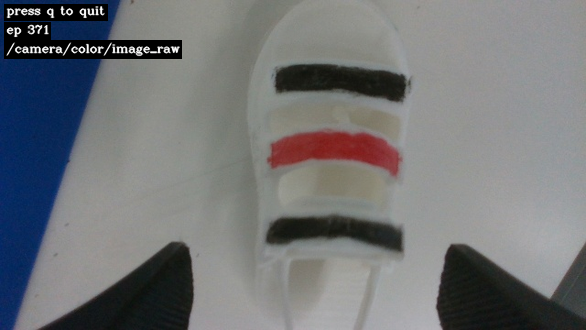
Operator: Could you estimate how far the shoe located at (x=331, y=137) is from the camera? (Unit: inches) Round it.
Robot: approx. 5 inches
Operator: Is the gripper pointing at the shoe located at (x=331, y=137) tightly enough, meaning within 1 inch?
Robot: no
